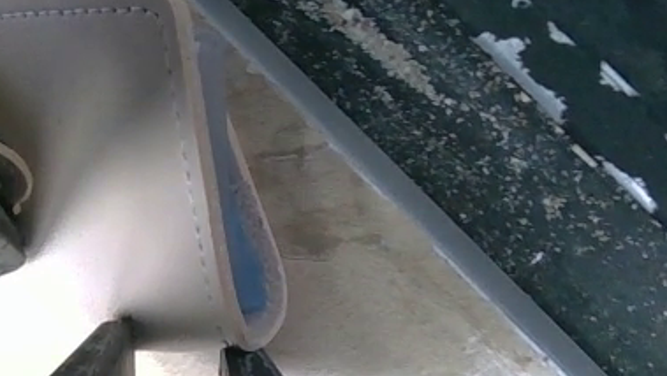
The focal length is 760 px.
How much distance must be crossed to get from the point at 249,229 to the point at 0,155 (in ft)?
0.165

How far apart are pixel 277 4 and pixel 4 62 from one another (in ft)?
0.170

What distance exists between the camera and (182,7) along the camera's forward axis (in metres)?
0.119

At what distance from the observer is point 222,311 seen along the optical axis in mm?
133

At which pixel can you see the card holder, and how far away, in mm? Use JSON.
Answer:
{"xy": [94, 122], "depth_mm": 131}

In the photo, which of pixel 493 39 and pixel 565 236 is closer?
pixel 493 39

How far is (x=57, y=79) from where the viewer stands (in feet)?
0.428

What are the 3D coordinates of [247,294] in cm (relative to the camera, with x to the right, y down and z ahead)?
(-1.6, 1.9, 13.3)

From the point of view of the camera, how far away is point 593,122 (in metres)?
0.119

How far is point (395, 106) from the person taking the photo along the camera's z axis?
14.6cm

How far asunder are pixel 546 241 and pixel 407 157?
30mm

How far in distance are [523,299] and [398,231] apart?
3.2 cm

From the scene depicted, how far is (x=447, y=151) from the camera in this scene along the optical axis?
0.481ft

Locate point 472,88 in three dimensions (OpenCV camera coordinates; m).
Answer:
(0.024, -0.018, 0.142)

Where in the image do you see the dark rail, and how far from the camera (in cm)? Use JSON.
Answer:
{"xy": [604, 72], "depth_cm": 11.7}

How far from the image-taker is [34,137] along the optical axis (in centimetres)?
13.8

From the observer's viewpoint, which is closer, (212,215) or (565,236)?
(212,215)

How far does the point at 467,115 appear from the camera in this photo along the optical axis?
0.144m
